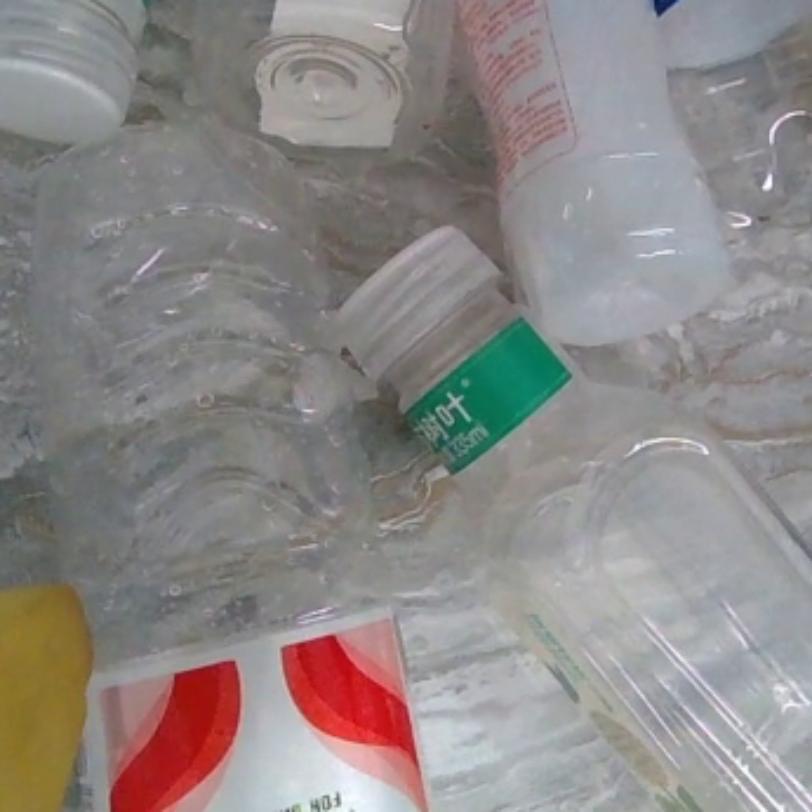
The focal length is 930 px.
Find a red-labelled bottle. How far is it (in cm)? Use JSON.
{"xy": [260, 756], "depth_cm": 15.5}
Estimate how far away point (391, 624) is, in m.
0.18
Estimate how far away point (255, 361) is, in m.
0.18
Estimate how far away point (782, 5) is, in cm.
27.9
